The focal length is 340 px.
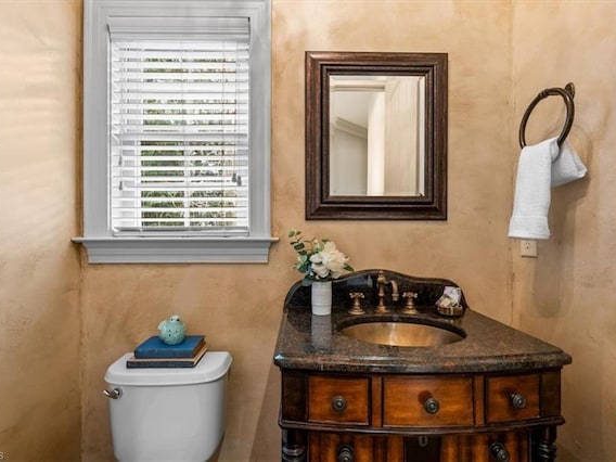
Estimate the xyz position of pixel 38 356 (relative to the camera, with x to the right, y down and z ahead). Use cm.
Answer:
(-96, 45, 122)

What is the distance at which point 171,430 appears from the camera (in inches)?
47.0

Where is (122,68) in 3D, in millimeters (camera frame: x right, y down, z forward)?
(-787, -686, 1450)

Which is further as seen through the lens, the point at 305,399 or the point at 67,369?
the point at 67,369

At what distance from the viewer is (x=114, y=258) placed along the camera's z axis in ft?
4.66

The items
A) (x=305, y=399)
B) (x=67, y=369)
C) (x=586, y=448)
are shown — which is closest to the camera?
(x=305, y=399)

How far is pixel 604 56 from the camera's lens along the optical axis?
3.36 ft

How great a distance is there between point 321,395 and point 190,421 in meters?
0.61

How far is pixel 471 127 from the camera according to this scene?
4.82 ft

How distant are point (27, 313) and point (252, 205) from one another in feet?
2.85

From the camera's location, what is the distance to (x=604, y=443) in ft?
3.37

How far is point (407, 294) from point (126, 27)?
5.25ft

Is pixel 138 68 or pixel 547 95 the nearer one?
pixel 547 95

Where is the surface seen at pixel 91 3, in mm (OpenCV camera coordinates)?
(-895, -939, 1416)

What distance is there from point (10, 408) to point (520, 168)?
1.85 m

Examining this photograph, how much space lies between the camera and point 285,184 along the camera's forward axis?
4.76ft

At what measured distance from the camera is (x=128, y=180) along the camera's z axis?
1463 millimetres

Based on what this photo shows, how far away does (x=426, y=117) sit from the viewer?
4.77 ft

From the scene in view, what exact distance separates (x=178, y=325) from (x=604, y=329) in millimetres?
1403

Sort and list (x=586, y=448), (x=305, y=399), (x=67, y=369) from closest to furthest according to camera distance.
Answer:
(x=305, y=399) → (x=586, y=448) → (x=67, y=369)

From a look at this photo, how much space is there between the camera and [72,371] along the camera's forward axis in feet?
4.56

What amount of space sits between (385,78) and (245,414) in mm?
1540

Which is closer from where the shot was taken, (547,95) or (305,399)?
(305,399)
